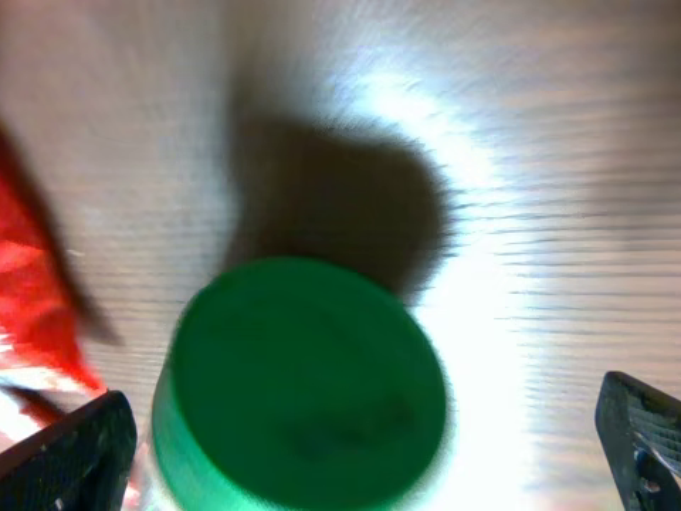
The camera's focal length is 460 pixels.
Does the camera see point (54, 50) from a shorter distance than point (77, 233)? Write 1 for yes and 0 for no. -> 1
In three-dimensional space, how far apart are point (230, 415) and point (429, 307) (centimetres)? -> 6.6cm
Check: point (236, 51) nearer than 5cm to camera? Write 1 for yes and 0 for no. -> 0
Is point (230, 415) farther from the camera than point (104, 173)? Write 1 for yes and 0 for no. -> 0
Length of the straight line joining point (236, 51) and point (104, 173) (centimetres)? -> 5.2cm
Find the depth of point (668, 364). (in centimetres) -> 13.0cm
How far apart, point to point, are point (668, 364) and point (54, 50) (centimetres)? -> 17.8cm
